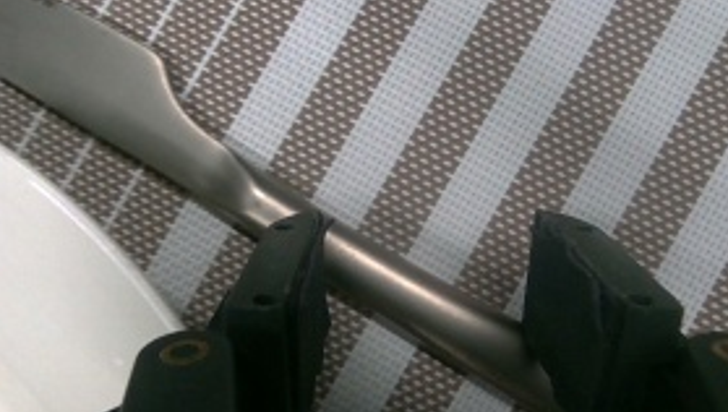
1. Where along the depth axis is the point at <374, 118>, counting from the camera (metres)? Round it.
approximately 0.12 m
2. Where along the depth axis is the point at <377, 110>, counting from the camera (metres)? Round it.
approximately 0.12 m
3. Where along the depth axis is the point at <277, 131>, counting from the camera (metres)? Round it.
approximately 0.12 m
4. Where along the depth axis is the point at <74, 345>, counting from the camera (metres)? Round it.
approximately 0.08 m
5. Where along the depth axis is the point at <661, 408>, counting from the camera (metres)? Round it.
approximately 0.07 m
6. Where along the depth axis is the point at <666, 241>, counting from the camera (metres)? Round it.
approximately 0.11 m
